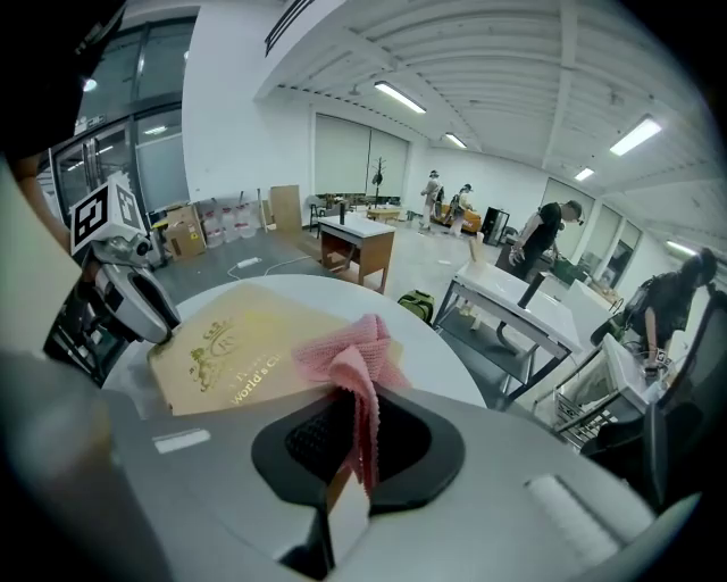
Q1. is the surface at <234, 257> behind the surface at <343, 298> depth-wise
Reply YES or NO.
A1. YES

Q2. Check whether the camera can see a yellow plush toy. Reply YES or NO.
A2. NO

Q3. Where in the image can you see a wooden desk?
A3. <358, 244>

